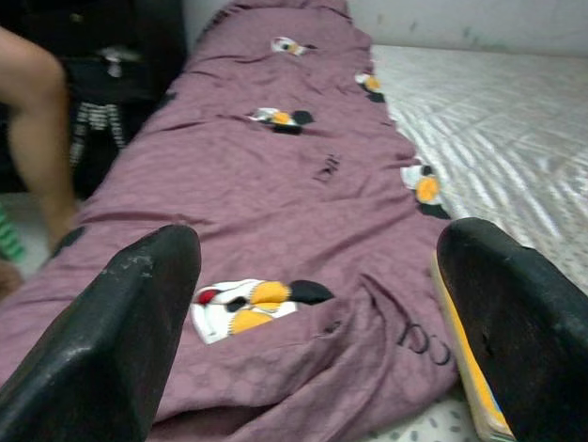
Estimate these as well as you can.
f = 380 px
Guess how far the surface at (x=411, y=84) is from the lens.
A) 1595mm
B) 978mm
B) 978mm
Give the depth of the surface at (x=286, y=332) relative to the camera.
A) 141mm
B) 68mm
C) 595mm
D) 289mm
D) 289mm
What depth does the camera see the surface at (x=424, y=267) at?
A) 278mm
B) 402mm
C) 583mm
B) 402mm
